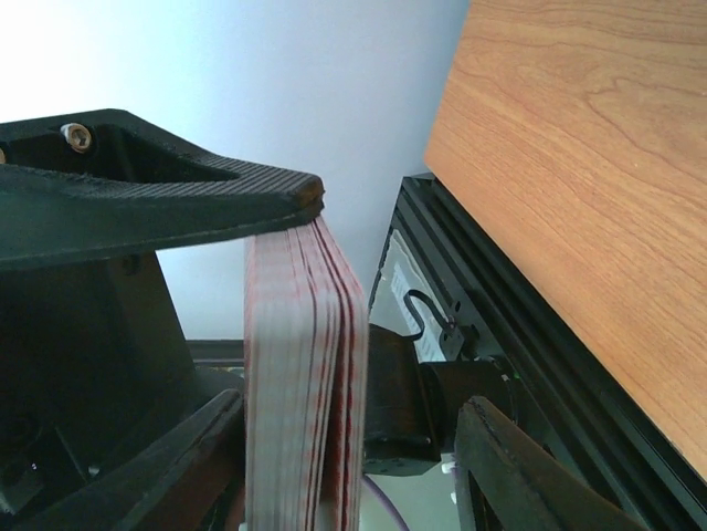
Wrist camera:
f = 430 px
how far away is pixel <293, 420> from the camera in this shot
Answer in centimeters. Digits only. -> 6.6
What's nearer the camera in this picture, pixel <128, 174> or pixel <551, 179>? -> pixel <128, 174>
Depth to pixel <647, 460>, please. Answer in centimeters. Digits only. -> 23.1
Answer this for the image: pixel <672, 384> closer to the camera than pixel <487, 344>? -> Yes.
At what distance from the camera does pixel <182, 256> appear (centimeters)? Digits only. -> 55.7
